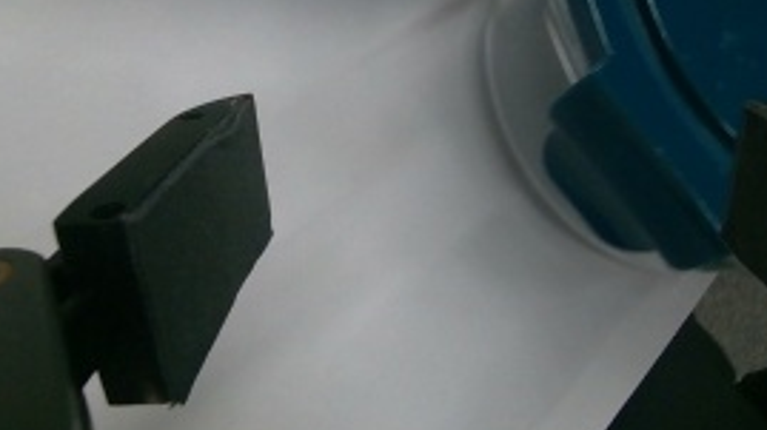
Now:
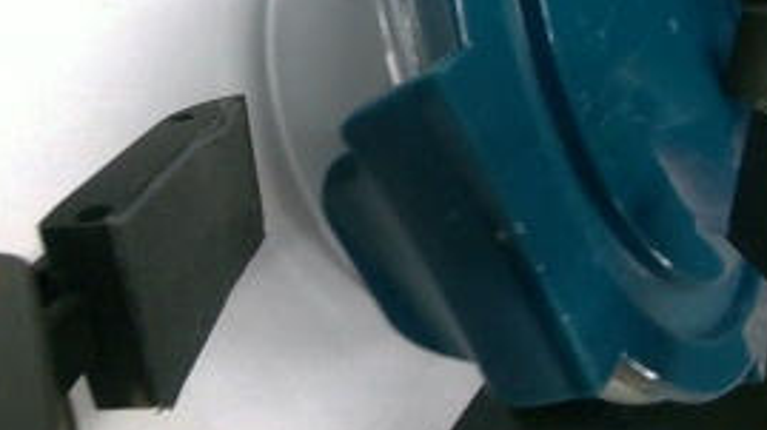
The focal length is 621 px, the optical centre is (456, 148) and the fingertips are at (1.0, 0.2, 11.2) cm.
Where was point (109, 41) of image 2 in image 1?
[400, 98]
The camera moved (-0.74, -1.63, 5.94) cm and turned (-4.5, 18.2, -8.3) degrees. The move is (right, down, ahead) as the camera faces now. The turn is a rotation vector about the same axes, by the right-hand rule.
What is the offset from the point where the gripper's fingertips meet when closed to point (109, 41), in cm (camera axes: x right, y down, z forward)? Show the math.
Same point in image 1: (400, 98)
Lens distortion: small
Without the rotation = (400, 98) rotated by (4.5, -18.2, 8.3) degrees = (199, 18)
Shift in x = 199 − 109 = 90 px
Pixels from centre = 199 − 456 = -257 px
Depth = (focal length × move right − pixels from centre × move ahead) / shift = (621 × (-0.74) − (-257) × 5.94) / 90 = (-459.54 − (-1526.58)) / 90 = 1067.04 / 90 = 11.9 cm
Right of the camera = (x − centre x) × depth / focal length = (109 − 456) × 11.9 / 621 = -6.6 cm
Down from the camera = (y − centre y) × depth / focal length = (41 − 148) × 11.9 / 621 = -2.1 cm
From the fingertips = (right, down, depth) − fingertips = (-6.6, -2.1, 11.9) − (1.0, 0.2, 11.2) = (-7.6, -2.3, 0.7) cm
Between the fingers? no
